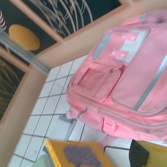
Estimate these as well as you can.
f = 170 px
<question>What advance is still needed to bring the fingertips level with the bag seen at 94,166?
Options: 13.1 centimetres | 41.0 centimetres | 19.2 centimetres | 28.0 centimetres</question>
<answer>19.2 centimetres</answer>
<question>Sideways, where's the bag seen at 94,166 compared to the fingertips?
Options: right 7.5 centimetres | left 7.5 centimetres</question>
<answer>right 7.5 centimetres</answer>
